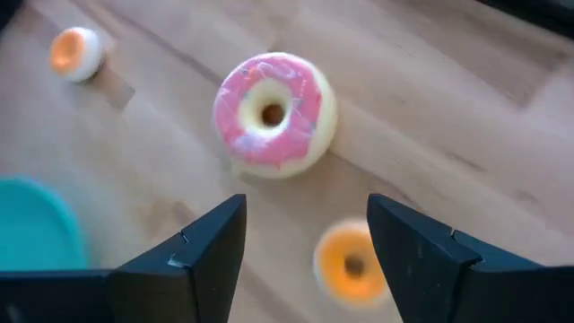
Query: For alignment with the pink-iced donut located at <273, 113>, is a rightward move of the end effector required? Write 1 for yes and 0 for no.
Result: 0
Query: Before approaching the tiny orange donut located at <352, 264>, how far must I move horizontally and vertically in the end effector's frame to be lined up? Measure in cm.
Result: Move 2.8 cm right and 5.9 cm down.
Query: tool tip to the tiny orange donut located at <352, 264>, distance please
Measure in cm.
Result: 7.6 cm, roughly.
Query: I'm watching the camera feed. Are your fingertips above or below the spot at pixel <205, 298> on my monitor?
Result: The fingertips appear above the spot at pixel <205, 298> in the photo.
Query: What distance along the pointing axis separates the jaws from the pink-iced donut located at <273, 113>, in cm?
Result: Something like 9.9 cm.
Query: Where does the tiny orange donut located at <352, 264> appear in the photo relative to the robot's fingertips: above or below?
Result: The tiny orange donut located at <352, 264> appears below the robot's fingertips in the photo.
